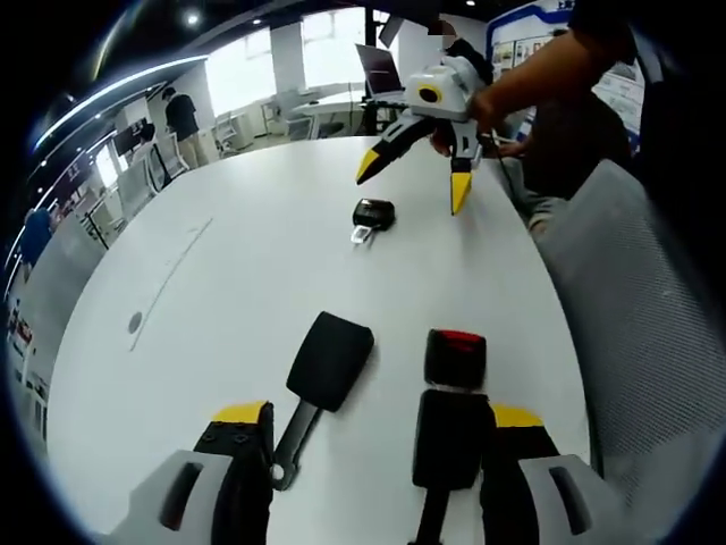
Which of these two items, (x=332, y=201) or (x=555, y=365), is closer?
(x=555, y=365)

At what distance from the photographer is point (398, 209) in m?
0.348

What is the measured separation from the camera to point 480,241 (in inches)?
11.74

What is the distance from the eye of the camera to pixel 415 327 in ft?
0.733

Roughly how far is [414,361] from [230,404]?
0.581ft

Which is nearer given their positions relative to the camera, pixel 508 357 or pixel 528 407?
pixel 528 407

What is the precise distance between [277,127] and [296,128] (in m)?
2.527

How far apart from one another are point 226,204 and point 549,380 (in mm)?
600

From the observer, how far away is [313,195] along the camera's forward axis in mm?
392

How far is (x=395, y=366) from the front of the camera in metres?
0.201

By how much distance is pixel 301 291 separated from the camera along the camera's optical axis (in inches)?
10.12

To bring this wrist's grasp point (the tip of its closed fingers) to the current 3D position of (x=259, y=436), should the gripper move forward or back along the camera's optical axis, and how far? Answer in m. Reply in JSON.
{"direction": "back", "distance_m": 0.045}

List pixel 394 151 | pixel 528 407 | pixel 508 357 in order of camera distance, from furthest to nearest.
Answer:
pixel 394 151 > pixel 508 357 > pixel 528 407

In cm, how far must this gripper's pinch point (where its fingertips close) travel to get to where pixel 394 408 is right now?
7.3

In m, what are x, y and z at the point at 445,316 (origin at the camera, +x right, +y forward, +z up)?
(0.071, 0.229, -0.026)

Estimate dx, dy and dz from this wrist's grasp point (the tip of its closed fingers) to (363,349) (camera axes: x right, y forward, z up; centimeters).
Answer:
(-1.1, 7.3, 1.1)

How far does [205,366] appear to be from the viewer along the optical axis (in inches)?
7.90

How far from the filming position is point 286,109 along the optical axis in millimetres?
1846

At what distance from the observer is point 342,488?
5.35 inches

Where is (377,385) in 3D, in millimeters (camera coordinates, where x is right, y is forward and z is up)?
(3, 191, -80)

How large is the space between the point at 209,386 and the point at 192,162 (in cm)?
375.0

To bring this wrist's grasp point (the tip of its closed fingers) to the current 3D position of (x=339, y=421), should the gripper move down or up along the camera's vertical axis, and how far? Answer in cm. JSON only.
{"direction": "down", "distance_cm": 4.8}

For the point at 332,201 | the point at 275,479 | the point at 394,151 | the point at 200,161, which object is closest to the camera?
the point at 275,479

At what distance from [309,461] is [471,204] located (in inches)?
16.01

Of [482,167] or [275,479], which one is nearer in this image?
[275,479]

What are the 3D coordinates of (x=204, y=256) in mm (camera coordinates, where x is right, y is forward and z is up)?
(-270, 313, 55)

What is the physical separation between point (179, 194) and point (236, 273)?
56.8 cm
